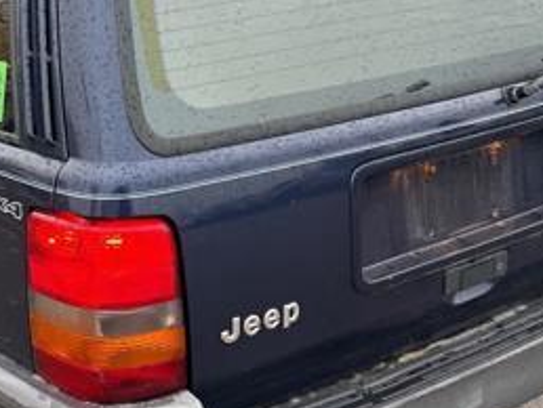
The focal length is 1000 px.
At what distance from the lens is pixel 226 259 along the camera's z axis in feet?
6.20

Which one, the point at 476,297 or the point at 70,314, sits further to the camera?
the point at 476,297

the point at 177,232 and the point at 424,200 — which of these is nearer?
the point at 177,232

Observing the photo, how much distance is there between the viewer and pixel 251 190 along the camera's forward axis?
1.90m

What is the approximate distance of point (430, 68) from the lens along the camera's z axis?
2265 mm

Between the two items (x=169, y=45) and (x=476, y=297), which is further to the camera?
(x=476, y=297)

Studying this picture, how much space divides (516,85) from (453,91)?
0.65 feet

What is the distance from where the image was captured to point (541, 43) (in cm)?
251

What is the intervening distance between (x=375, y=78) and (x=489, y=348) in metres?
0.71

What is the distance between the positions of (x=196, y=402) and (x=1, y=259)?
0.49 m

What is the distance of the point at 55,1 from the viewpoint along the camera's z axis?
1.85 meters

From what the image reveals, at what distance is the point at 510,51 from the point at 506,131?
222 millimetres

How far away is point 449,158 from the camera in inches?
88.6

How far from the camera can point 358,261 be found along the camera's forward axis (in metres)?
2.10

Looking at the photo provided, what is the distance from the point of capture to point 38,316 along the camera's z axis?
1915 millimetres

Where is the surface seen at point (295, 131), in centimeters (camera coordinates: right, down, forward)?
(5, -14, 199)

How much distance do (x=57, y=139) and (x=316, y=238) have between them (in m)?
0.55

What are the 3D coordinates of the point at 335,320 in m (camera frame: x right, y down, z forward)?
(0.13, 0.25, 2.10)

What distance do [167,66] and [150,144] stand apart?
16cm

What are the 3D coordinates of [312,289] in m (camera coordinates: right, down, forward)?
(0.08, 0.17, 2.03)

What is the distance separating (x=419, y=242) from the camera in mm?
2235
